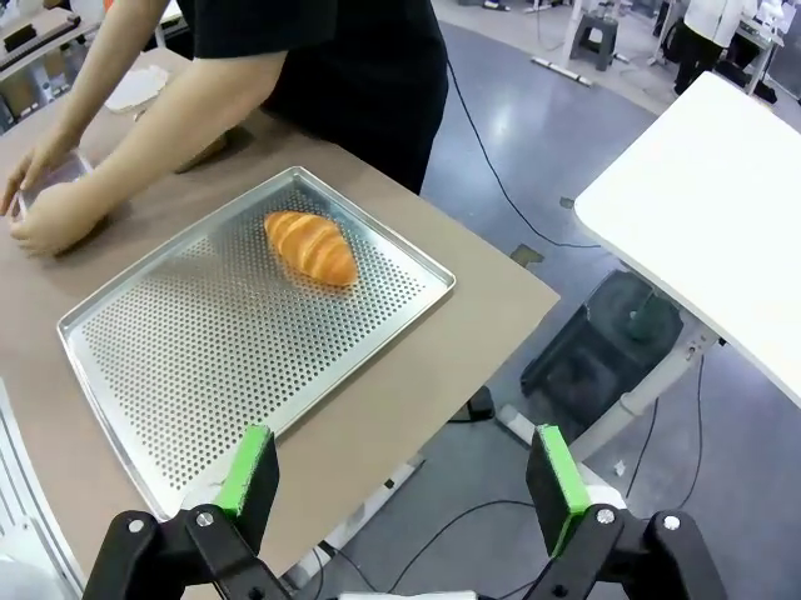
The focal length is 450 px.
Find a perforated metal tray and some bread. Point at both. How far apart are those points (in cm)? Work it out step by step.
Perforated metal tray: pixel (207, 343), depth ~ 46.4 cm
Bread: pixel (307, 240), depth ~ 49.6 cm
Gap in the image plane ~ 15.6 cm
Depth gap = 49.6 - 46.4 = 3.2 cm
Straight-line distance = sqrt(gap in the image plane**2 + depth gap**2) = sqrt(15.6**2 + 3.2**2) = 15.9 cm
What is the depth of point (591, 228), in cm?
60.3
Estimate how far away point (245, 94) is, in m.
0.444
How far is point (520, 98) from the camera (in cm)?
254.9
